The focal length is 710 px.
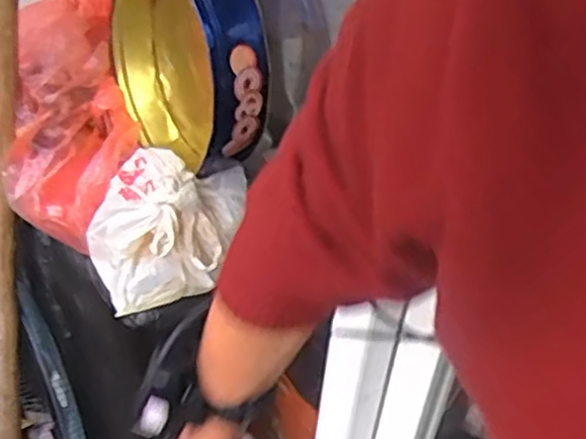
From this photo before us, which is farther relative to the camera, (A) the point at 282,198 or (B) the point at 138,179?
(B) the point at 138,179

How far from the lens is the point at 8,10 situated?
0.852 m

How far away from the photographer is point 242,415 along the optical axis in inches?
19.45

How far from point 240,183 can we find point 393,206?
62.9cm

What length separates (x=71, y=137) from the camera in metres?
0.869

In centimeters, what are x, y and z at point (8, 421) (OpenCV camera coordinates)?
(-48.1, 34.0, 113.7)

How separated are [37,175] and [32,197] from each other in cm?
4.4

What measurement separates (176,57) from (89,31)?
0.114 metres

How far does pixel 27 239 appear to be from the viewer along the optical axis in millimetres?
941

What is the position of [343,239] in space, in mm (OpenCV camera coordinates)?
(21, 9, 315)

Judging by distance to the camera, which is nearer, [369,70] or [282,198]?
[369,70]

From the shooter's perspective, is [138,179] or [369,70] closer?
[369,70]

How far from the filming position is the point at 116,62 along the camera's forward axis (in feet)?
3.003

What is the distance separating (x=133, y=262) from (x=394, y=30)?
0.616 meters

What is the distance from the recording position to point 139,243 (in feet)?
2.567

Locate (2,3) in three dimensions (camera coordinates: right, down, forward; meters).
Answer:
(-0.349, -0.259, 0.849)

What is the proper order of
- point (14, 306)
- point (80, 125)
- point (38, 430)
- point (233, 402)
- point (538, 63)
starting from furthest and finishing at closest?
point (38, 430) → point (14, 306) → point (80, 125) → point (233, 402) → point (538, 63)

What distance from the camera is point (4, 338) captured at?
1047mm

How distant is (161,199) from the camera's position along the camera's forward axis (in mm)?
776

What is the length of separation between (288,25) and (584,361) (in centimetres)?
117.1

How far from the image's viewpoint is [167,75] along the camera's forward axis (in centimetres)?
93.8

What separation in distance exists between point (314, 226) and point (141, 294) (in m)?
0.523

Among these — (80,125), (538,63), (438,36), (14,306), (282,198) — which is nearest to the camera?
(538,63)
